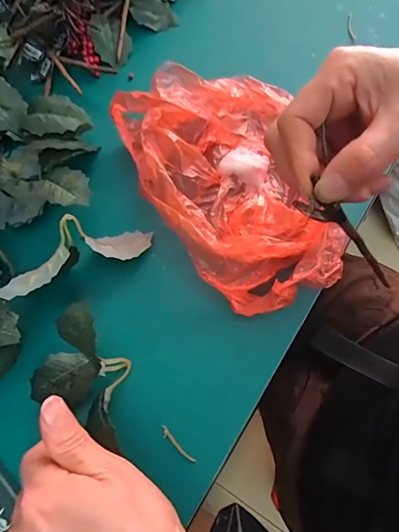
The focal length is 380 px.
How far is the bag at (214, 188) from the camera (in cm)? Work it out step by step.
Endpoints: (172, 62), (273, 311)
Real size ≈ 22.7 cm
Size in pixels = √((273 - 172)² + (311 - 62)²) = 269 px
Distance = focal length × real size / size in pixels = 380 × 22.7 / 269 = 32.1 cm
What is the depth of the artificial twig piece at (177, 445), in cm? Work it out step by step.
Endpoints: (161, 426), (194, 463)
Real size ≈ 3.5 cm
Size in pixels = √((194 - 161)² + (463 - 426)²) = 50 px
Distance = focal length × real size / size in pixels = 380 × 3.5 / 50 = 26.6 cm
